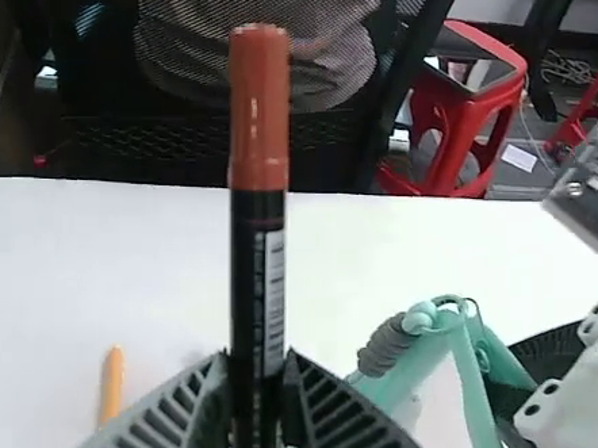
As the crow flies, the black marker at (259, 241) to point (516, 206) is 0.55 m.
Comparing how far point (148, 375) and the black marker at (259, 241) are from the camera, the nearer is the black marker at (259, 241).
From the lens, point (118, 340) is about 0.47 m away.
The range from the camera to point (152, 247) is 0.54 m.
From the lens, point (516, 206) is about 0.62 m away.
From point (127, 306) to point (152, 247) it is 0.07 m.
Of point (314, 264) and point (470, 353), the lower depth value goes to point (470, 353).
